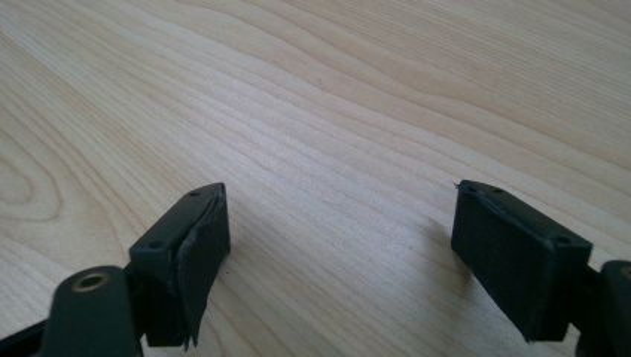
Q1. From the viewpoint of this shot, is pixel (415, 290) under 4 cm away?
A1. No.

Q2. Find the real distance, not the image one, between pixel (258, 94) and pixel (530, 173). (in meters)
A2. Approximately 0.11 m.

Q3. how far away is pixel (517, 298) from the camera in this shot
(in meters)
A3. Approximately 0.07 m.

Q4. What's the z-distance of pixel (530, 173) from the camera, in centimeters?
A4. Approximately 12 cm.

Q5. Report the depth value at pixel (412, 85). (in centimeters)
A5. Approximately 14 cm.

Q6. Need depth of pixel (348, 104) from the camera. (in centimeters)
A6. Approximately 13 cm.

